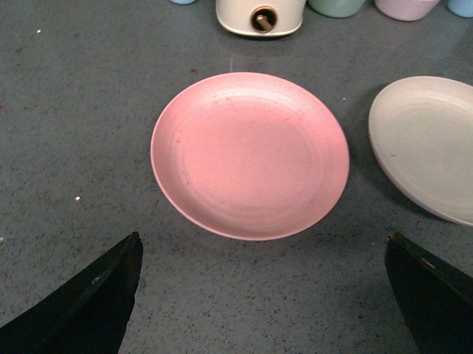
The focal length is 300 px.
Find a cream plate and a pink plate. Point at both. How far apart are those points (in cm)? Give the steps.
Cream plate: at (426, 144), depth ≈ 37.3 cm
Pink plate: at (250, 155), depth ≈ 35.7 cm
Difference in the image plane ≈ 22.5 cm
Depth difference = 37.3 - 35.7 = 1.6 cm
Distance = √(difference in the image plane² + depth difference²) = √(22.5² + 1.6²) = 22.6 cm
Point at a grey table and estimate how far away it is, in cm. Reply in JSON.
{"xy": [66, 110], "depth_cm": 37.4}
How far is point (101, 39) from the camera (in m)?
0.451
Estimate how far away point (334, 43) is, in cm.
48.5
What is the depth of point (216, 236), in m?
0.302
